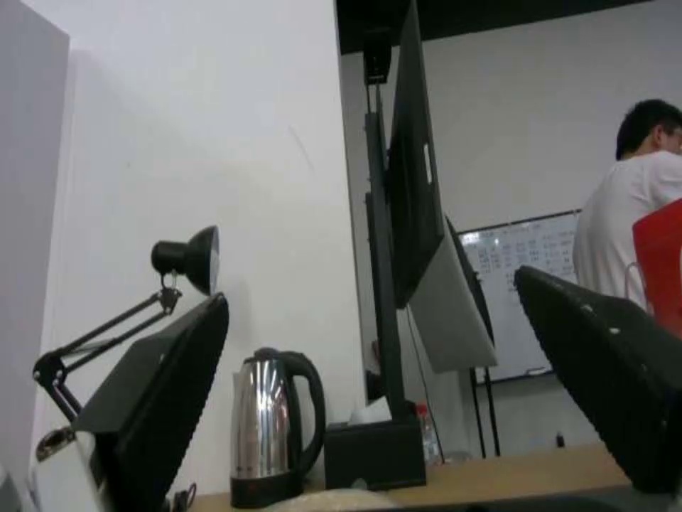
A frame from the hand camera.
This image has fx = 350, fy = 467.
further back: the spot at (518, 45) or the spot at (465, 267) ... the spot at (518, 45)
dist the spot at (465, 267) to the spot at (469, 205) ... 1.39 m
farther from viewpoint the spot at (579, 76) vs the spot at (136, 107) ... the spot at (579, 76)
